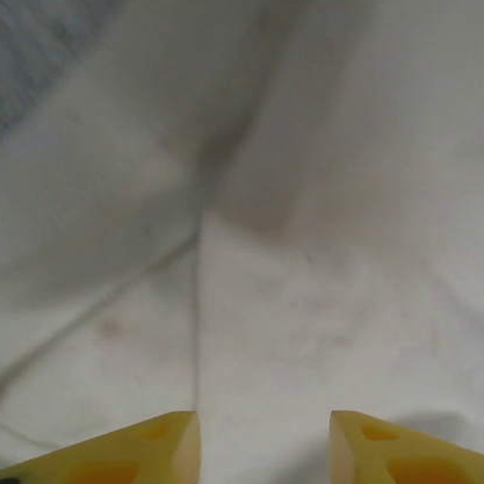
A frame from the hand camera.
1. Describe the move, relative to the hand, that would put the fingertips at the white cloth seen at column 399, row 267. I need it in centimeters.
right 3.9 cm, then up 1.5 cm, then forward 4.9 cm
